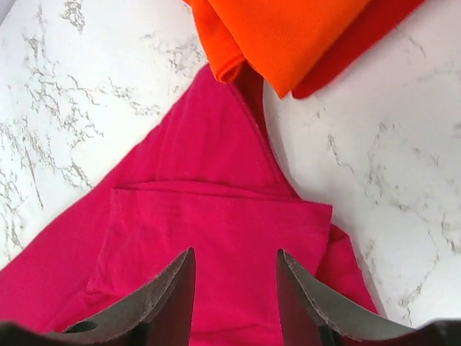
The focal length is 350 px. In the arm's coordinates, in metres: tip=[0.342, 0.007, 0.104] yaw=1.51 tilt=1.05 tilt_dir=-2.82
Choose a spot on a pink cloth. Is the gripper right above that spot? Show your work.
Pink cloth: at (202, 186)
Spot straight below the gripper: (304, 252)
Gap right in the picture ≈ -0.080 m
Gap up in the picture ≈ 0.047 m
Picture right, in the arm's axes = (cos(yaw), sin(yaw)) = (cos(1.51), sin(1.51)) = (0.061, 0.998)
Picture up, in the arm's axes = (-sin(yaw), cos(yaw)) = (-0.998, 0.061)
Move = gap right · picture right + gap up · picture up = -0.080 · (0.061, 0.998) + 0.047 · (-0.998, 0.061) = (-0.052, -0.077) m
Goal = tip + move = (0.342, 0.007) + (-0.052, -0.077) = (0.290, -0.070) m
Length of the move = √((-0.052)² + (-0.077)²) = 0.093 m
Lined up (within 0.02 m)? 0.093 ≥ 0.02, so no
